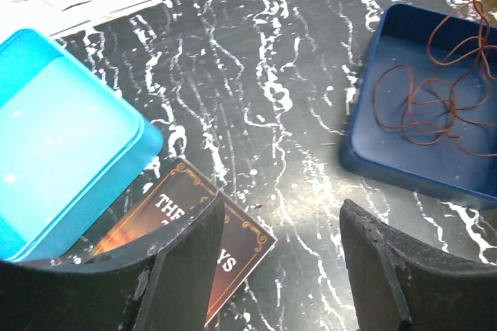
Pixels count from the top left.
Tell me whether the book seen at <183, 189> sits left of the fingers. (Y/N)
Y
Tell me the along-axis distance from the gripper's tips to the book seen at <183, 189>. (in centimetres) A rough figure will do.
11 cm
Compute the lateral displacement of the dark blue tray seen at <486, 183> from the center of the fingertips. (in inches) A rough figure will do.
9 in to the right
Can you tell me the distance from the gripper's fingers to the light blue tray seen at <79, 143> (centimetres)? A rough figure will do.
31 cm
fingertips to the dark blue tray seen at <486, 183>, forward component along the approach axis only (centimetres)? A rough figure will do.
12 cm
